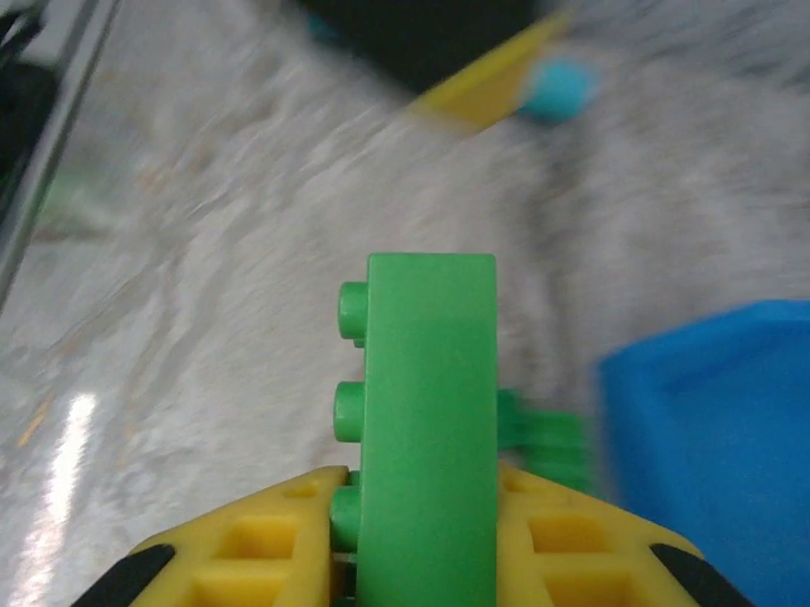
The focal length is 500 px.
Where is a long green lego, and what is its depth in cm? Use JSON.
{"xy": [418, 521], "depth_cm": 6.7}
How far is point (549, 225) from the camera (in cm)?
37.4
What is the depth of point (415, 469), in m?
0.069
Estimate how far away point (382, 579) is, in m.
0.066
